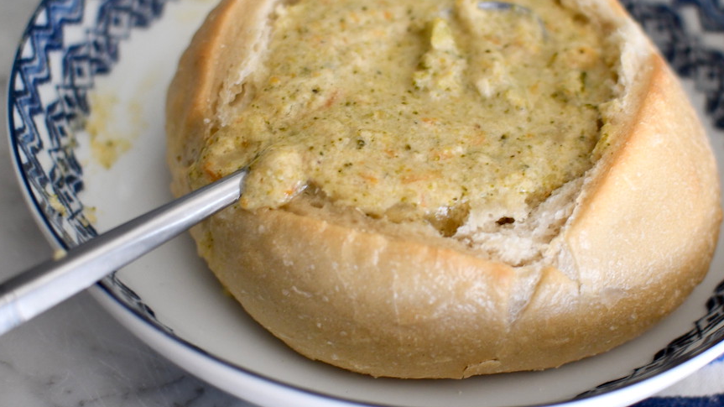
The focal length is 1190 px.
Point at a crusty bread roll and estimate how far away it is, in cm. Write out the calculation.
Location: (442, 158)
Edges: (175, 75), (716, 235)
Span in pixels = sqrt((716 - 175)**2 + (235 - 75)**2) = 564 px
True span ~ 13.8 cm
Distance from the camera = focal length * true span / span in pixels = 1190 * 13.8 / 564 = 29.1 cm
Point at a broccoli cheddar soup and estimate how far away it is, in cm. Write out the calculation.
Location: (419, 87)
Edges: (212, 135), (618, 60)
Span in pixels = sqrt((618 - 212)**2 + (135 - 60)**2) = 413 px
True span ~ 10.5 cm
Distance from the camera = focal length * true span / span in pixels = 1190 * 10.5 / 413 = 30.3 cm
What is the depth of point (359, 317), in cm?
27.2
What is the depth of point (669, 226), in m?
0.291
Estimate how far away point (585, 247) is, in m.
0.276
